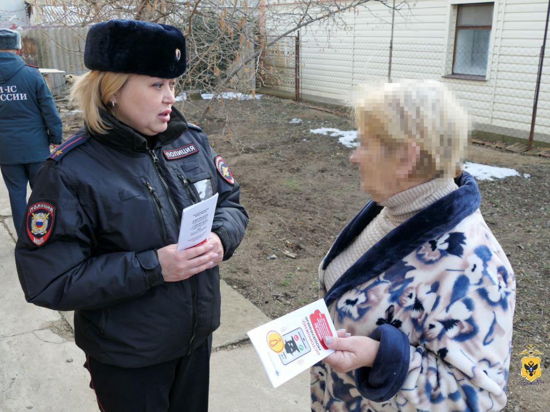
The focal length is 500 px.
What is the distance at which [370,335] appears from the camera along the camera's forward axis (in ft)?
4.96

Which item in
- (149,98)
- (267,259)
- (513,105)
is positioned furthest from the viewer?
(513,105)

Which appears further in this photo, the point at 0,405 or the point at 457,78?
the point at 457,78

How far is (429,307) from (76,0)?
4846 millimetres

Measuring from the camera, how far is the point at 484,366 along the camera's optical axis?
134 cm

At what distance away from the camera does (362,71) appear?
1273cm

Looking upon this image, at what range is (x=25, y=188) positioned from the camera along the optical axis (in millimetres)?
4702

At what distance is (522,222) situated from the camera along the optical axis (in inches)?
224

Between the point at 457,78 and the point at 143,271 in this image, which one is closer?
the point at 143,271

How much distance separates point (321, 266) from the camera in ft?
6.14

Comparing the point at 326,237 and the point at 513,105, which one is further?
the point at 513,105

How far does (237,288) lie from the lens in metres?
4.28

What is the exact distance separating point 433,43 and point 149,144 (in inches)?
401

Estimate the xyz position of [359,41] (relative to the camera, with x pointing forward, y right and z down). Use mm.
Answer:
(12685, 2138, -4159)

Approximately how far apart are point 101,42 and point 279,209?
459 cm

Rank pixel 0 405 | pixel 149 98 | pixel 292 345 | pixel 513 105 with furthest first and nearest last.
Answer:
1. pixel 513 105
2. pixel 0 405
3. pixel 149 98
4. pixel 292 345

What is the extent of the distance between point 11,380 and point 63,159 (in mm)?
1896

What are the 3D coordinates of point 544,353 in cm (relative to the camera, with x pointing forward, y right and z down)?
(342, 182, 100)

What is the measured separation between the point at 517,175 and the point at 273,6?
14.6 ft

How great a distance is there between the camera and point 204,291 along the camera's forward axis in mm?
1895

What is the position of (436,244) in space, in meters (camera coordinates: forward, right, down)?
(1.42, 0.45, 0.11)

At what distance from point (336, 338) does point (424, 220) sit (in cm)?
43

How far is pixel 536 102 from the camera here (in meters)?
8.86
